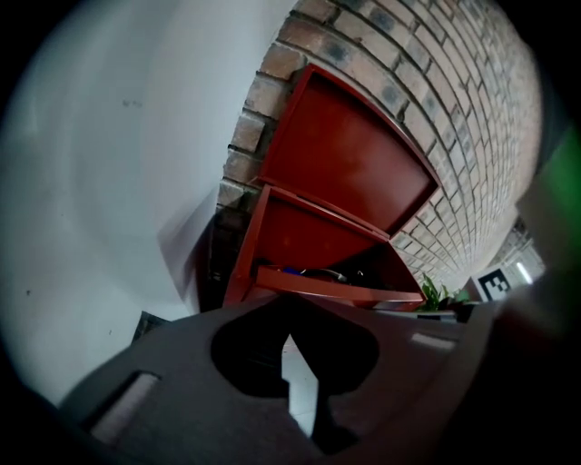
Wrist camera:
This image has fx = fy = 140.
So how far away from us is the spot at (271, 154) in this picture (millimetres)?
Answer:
That's 195mm.
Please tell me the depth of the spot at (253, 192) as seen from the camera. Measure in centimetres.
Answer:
25.9cm or so.
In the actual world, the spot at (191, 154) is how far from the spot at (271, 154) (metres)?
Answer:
My estimate is 0.121m.
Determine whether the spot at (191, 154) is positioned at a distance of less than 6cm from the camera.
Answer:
nope
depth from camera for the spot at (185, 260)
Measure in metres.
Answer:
It's 0.165m away.
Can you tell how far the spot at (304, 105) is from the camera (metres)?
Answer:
That's 0.161m.
